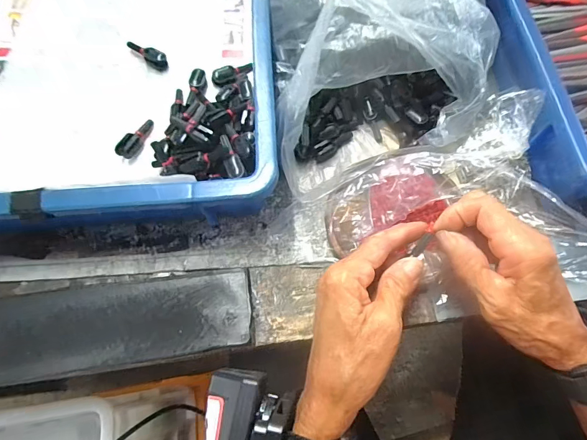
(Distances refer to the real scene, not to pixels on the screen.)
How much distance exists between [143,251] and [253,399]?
0.167 meters

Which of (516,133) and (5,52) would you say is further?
(5,52)

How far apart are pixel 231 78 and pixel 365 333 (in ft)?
0.889

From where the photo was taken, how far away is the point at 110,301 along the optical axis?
28.7 cm

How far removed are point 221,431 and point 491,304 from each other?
0.169m

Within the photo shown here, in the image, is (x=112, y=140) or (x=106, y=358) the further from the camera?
(x=112, y=140)

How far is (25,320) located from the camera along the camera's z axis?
28.2cm

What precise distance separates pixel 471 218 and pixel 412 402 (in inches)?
29.50

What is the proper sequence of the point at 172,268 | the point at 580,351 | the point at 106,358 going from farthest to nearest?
the point at 172,268, the point at 106,358, the point at 580,351

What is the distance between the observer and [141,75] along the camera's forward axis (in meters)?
0.363

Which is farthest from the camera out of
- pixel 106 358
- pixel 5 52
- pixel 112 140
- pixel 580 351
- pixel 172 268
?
pixel 5 52

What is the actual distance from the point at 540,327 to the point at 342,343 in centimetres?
11.8

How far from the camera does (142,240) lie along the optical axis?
0.315 meters

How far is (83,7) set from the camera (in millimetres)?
394

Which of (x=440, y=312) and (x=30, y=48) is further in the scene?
(x=30, y=48)

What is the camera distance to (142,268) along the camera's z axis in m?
0.306

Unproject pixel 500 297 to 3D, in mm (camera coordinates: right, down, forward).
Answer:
(124, 47, 206)

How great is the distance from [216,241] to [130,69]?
0.631 ft

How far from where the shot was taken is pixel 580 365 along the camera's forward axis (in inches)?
7.87

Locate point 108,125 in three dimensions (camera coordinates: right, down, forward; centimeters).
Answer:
(-16.1, -8.4, 34.1)

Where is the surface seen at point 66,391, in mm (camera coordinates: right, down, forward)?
(-492, 375, 855)

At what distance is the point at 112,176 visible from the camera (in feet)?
1.051

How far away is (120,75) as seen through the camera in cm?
36.1
